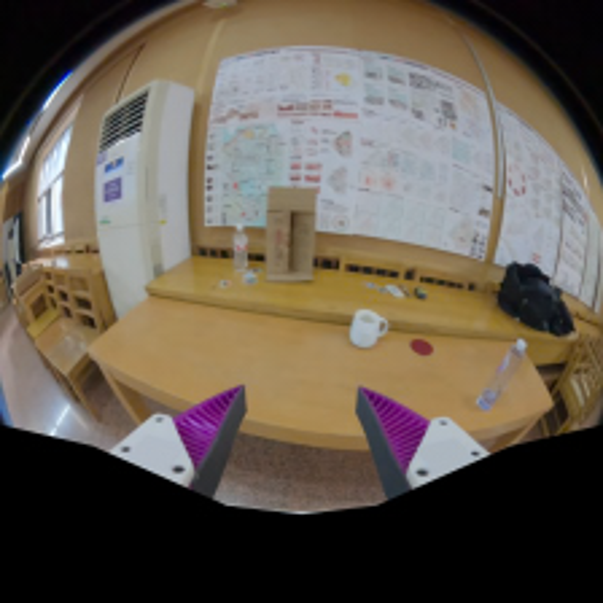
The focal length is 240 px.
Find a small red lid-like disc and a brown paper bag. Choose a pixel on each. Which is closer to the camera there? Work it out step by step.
Small red lid-like disc: at (423, 345), depth ≈ 74.7 cm
Brown paper bag: at (292, 232), depth ≈ 106.0 cm
Depths: 74.7 < 106.0
Closer to the camera: small red lid-like disc
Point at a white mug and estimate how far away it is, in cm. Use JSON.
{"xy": [367, 329], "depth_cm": 68.8}
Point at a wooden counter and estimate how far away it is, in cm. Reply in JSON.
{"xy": [270, 364], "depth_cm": 64.3}
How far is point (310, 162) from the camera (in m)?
1.030
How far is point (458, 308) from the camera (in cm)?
92.6
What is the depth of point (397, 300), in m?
0.952
